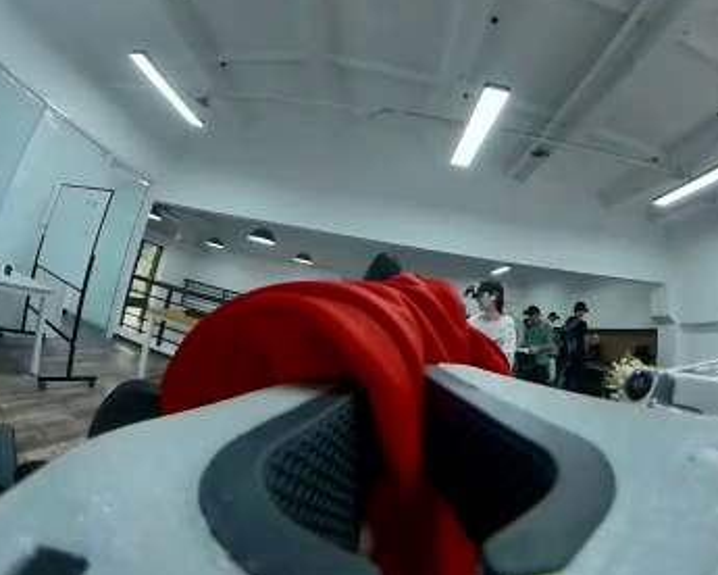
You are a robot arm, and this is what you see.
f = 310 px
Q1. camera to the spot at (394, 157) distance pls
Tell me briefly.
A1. From the lens, the spot at (394, 157) is about 435 cm away.

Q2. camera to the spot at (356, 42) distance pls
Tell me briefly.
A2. From the lens, the spot at (356, 42) is about 267 cm away.

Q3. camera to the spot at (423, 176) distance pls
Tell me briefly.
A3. From the lens, the spot at (423, 176) is about 432 cm away.

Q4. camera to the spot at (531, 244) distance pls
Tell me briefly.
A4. From the lens, the spot at (531, 244) is about 419 cm away.

